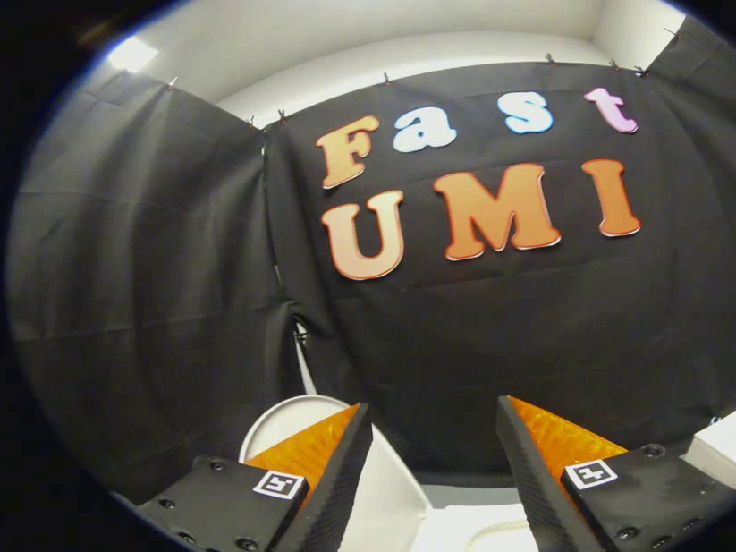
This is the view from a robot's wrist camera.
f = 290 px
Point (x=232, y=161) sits 106.5 cm from the camera.
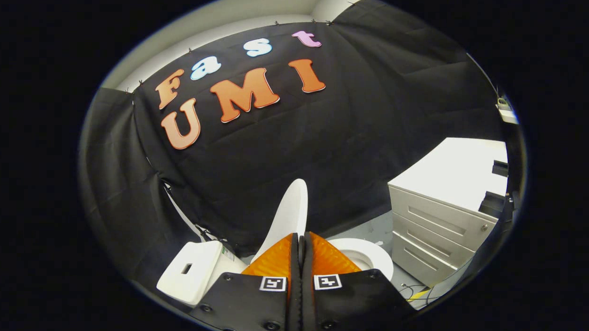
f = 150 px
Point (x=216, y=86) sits 78.5 cm from the camera.
